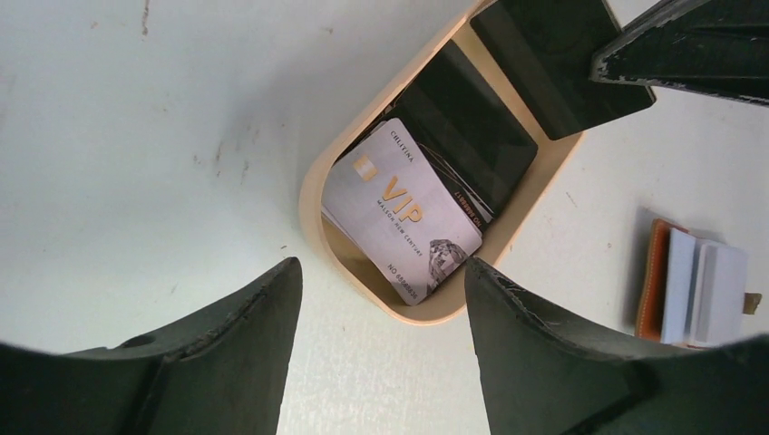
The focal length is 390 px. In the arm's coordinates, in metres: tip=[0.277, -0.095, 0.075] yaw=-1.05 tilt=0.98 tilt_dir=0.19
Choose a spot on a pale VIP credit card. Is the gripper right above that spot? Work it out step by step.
Pale VIP credit card: at (391, 207)
Going straight down, the gripper lands at: (339, 257)
Error right in the image ≈ 0.025 m
Error up in the image ≈ 0.025 m
Image right, in the arm's axes = (cos(yaw), sin(yaw)) = (cos(-1.05), sin(-1.05)) = (0.498, -0.867)
Image up, in the arm's axes = (-sin(yaw), cos(yaw)) = (0.867, 0.498)
Move = error right * image right + error up * image up = 0.025 * (0.498, -0.867) + 0.025 * (0.867, 0.498) = (0.034, -0.009) m
Goal = tip + move = (0.277, -0.095) + (0.034, -0.009) = (0.311, -0.104) m
Length of the move = sqrt(0.034^2 + (-0.009)^2) = 0.035 m
Lined up (within 0.02 m)? 0.035 >= 0.02, so no
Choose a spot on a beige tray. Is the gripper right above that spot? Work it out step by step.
Beige tray: at (442, 307)
Going straight down, the gripper lands at: (339, 257)
Error right in the image ≈ 0.050 m
Error up in the image ≈ -0.026 m
Image right, in the arm's axes = (cos(yaw), sin(yaw)) = (cos(-1.05), sin(-1.05)) = (0.498, -0.867)
Image up, in the arm's axes = (-sin(yaw), cos(yaw)) = (0.867, 0.498)
Move = error right * image right + error up * image up = 0.050 * (0.498, -0.867) + (-0.026) * (0.867, 0.498) = (0.002, -0.056) m
Goal = tip + move = (0.277, -0.095) + (0.002, -0.056) = (0.279, -0.151) m
Length of the move = sqrt(0.002^2 + (-0.056)^2) = 0.056 m
Lined up (within 0.02 m)? 0.056 >= 0.02, so no
